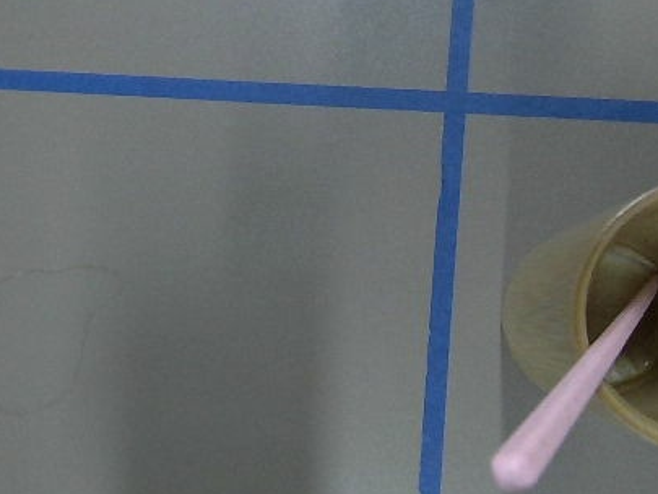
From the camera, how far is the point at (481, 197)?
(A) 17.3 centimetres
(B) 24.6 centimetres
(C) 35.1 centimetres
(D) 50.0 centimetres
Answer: C
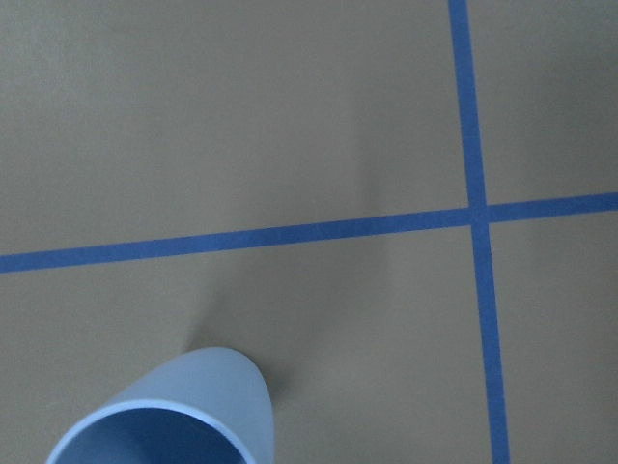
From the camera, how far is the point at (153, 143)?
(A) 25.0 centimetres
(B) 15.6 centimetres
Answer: A
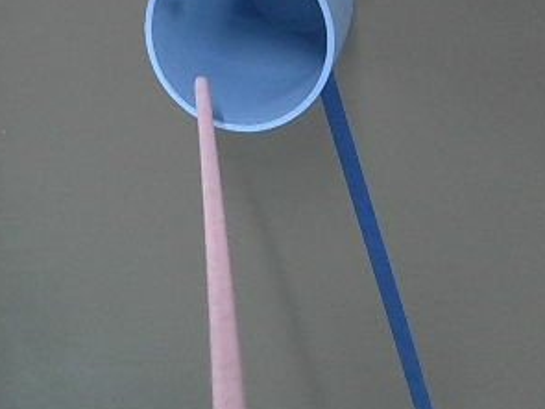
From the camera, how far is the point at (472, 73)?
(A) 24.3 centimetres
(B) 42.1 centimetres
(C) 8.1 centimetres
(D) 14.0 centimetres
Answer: B
